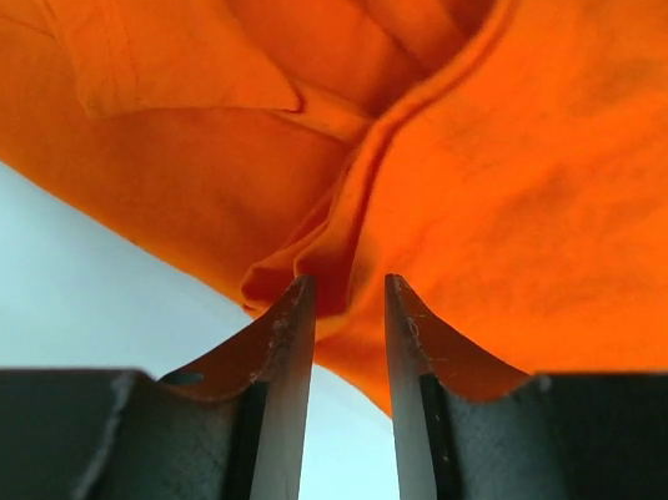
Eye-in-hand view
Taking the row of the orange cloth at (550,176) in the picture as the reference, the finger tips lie below it.
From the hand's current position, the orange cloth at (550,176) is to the right.
